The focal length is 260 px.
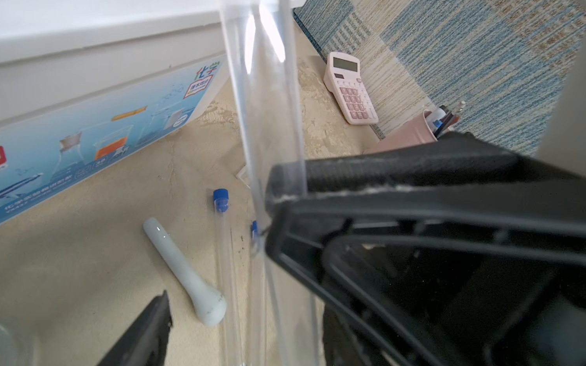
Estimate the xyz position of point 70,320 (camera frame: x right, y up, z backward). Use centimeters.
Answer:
(-15.0, -8.7, -16.0)

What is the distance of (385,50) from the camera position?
0.591 metres

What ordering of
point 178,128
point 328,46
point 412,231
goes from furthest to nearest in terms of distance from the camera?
point 328,46 → point 178,128 → point 412,231

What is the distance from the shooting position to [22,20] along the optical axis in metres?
0.057

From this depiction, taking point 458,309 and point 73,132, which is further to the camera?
point 73,132

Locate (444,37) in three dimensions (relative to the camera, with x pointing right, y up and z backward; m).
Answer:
(0.274, 0.254, -0.527)

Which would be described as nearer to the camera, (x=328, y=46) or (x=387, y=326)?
(x=387, y=326)

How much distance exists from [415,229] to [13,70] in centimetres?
12.7

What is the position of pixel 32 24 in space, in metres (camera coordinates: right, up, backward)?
(-0.072, 0.041, -0.058)

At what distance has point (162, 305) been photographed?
8.1cm

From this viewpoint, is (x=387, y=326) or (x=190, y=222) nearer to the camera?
(x=387, y=326)

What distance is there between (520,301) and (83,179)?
0.854 feet

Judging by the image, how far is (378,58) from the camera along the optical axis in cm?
60.4

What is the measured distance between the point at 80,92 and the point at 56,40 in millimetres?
48

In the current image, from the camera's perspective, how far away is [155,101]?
16.8 cm

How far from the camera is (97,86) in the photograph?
10.9 cm

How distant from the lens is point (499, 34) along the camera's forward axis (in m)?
0.486

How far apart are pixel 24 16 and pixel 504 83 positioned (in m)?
0.625

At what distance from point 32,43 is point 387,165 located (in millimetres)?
108

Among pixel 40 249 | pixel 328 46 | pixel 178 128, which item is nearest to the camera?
pixel 40 249

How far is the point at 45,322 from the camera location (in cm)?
15.1

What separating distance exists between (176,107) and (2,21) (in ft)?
0.511

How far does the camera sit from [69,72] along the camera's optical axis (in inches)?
3.49
